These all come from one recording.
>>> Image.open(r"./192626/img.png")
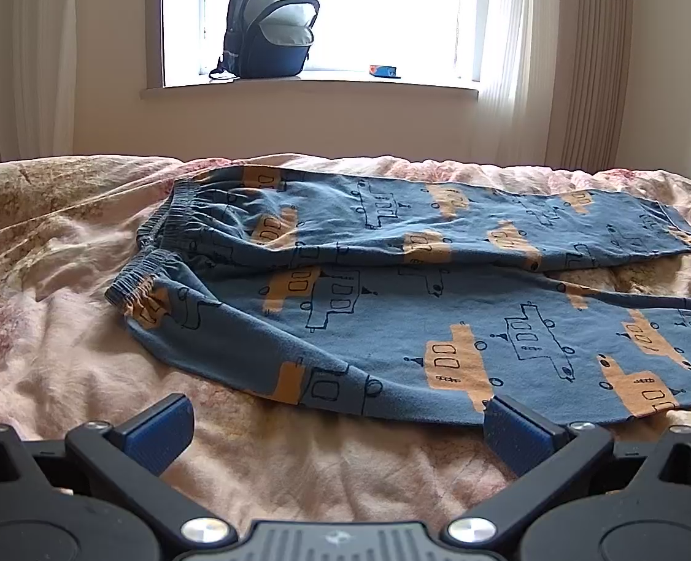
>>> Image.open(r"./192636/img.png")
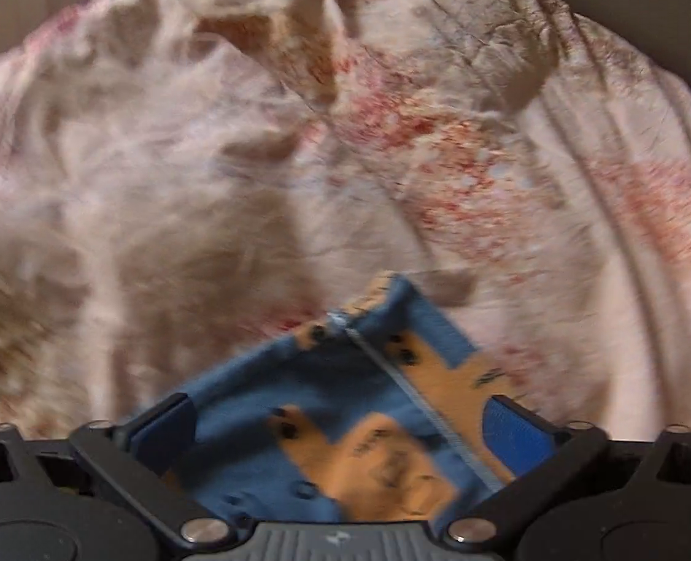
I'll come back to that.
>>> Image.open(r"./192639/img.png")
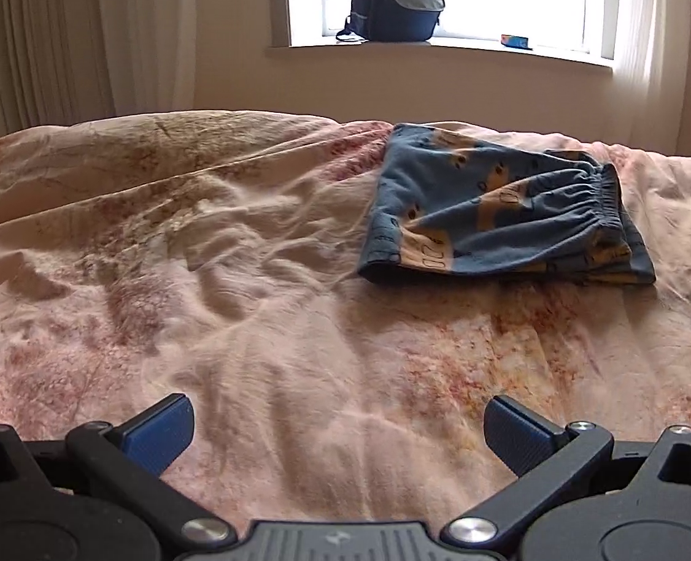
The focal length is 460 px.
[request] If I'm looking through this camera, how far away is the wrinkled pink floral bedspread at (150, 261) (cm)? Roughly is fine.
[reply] 35
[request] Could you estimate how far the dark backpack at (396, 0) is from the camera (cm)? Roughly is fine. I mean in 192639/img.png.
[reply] 149
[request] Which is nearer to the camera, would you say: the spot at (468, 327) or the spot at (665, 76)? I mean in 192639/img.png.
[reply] spot at (468, 327)
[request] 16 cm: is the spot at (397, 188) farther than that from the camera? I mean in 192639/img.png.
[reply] yes
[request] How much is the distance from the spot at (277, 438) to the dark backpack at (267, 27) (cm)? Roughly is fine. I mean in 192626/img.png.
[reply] 172
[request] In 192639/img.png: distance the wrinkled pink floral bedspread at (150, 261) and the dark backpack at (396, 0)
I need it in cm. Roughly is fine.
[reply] 158
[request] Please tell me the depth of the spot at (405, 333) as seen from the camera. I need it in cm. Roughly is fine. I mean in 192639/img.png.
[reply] 28
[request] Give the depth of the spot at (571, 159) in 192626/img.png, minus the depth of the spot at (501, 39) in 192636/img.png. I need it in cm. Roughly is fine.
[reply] 128
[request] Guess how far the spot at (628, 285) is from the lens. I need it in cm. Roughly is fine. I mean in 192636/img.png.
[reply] 23
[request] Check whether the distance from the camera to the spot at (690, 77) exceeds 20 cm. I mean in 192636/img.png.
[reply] yes
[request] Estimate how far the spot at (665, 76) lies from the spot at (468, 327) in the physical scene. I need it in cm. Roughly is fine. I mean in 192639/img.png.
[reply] 167
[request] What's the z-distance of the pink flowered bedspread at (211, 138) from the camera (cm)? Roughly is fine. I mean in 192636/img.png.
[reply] 25
